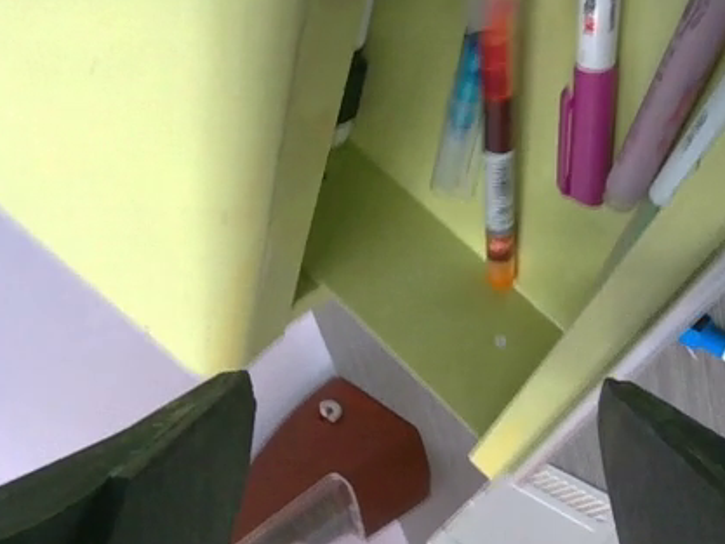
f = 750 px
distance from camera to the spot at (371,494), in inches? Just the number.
22
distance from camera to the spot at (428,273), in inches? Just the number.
10
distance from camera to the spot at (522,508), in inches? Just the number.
17
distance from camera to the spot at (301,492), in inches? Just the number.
21
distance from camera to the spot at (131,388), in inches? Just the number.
21
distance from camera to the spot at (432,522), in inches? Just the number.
25
